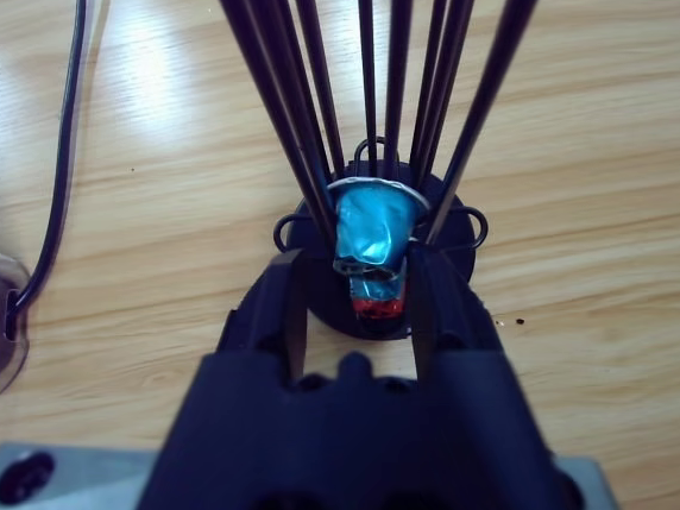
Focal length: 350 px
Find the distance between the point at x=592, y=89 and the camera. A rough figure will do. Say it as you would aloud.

twenty-four centimetres

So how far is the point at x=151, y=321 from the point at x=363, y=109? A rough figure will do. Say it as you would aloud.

nineteen centimetres

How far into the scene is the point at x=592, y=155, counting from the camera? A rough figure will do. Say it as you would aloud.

twenty-two centimetres

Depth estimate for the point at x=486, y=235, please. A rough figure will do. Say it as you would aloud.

twenty-one centimetres

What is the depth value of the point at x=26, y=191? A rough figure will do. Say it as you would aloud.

twenty-five centimetres

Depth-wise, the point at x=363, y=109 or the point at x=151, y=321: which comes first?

the point at x=151, y=321

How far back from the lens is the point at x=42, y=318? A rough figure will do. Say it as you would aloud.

twenty-two centimetres

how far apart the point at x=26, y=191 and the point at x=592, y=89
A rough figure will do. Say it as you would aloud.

thirty-nine centimetres

